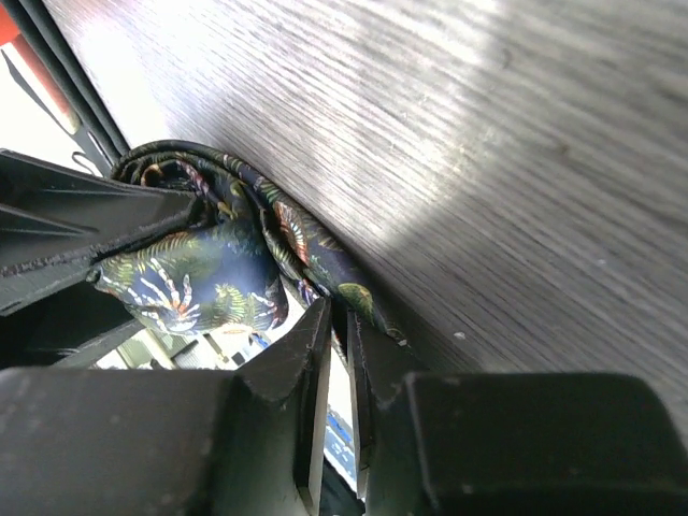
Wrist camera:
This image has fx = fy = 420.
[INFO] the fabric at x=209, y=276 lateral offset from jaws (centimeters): left: 4.3
